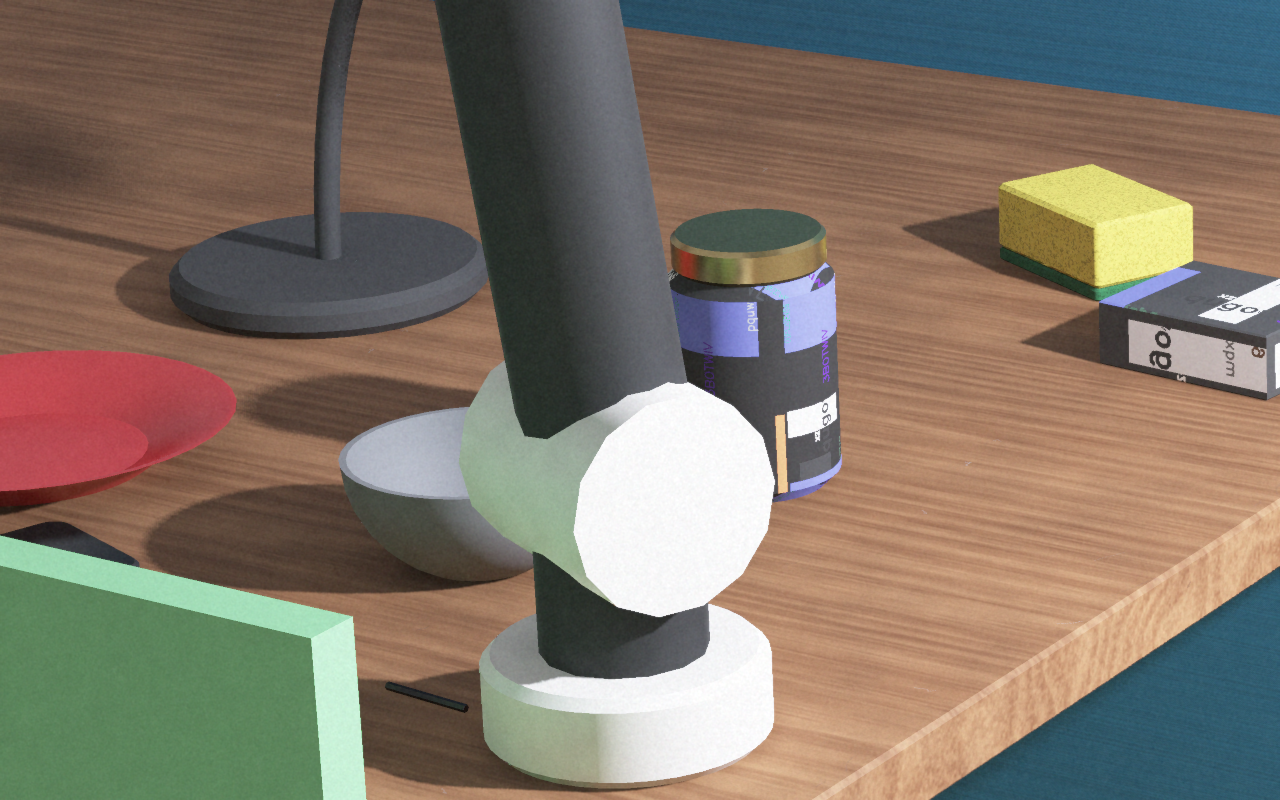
The picture puts the spot at (432,665) at a depth of 1.86m.
From where the picture was taken, the jar near (764,333) is about 1.98m away.
In the real scene, the sponge near (1093,230) and the box near (1198,329) are separated by 0.13m, point to point.
The sponge near (1093,230) sits 2.23m from the camera.
The distance of the spot at (488,357) from the jar near (764,333) is about 0.26m.
